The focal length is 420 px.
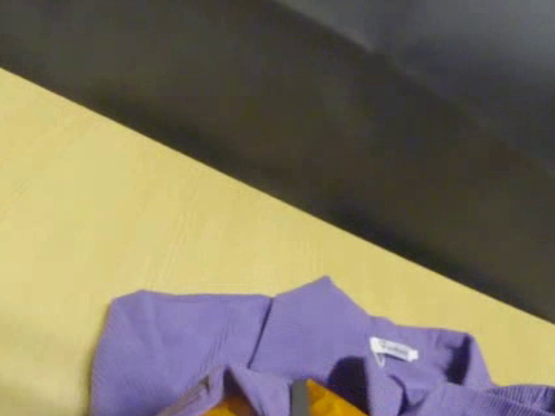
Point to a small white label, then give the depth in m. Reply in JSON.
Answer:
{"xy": [396, 350], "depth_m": 0.339}

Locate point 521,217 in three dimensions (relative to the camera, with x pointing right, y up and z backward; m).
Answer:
(0.315, -0.016, -0.469)

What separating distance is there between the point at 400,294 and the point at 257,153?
0.24 metres

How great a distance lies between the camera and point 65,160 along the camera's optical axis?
33.5 centimetres

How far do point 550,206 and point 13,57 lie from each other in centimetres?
72.4

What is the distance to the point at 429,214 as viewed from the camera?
1.581 ft

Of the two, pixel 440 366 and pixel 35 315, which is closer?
pixel 35 315

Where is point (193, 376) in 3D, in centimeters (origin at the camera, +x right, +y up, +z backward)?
(-5.1, -11.8, -23.2)

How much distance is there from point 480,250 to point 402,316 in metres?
0.19

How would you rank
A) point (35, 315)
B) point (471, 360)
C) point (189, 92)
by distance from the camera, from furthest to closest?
1. point (189, 92)
2. point (471, 360)
3. point (35, 315)

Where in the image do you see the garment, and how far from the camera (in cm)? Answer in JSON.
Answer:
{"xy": [282, 353], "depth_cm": 28.1}

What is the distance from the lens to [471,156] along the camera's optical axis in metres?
0.43

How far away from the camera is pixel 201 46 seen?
39.3 centimetres

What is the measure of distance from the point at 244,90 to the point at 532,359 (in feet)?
1.77

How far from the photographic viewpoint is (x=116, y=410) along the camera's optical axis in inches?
7.33

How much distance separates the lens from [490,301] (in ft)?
1.73

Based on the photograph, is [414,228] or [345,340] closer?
[345,340]

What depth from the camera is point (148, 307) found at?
0.25 m

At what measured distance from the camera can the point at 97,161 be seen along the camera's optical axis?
35.7 centimetres
